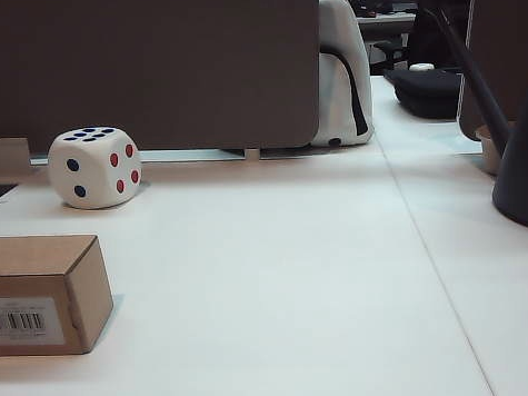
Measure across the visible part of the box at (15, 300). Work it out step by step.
Real size ≈ 8.9 cm
Opposite edges: (14, 237), (17, 354)
Apparent size = √((17 − 14)² + (354 − 237)²) = 117 px
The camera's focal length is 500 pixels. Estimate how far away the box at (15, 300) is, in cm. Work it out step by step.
Depth = focal length × real size ÷ apparent size = 500 × 8.9 ÷ 117 = 38.0 cm
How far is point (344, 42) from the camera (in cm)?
73.8
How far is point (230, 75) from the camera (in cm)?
70.2
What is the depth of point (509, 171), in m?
0.549
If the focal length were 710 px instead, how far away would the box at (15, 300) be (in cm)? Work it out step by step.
Depth = focal length × real size ÷ apparent size = 710 × 8.9 ÷ 117 = 54.0 cm
